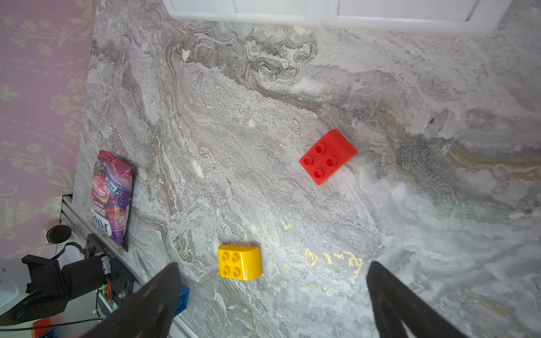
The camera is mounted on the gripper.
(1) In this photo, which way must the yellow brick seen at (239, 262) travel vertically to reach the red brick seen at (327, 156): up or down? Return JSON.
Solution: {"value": "up"}
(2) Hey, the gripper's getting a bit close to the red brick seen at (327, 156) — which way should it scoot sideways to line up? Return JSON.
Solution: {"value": "right"}
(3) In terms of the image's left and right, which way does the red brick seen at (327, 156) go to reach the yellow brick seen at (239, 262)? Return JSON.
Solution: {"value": "left"}
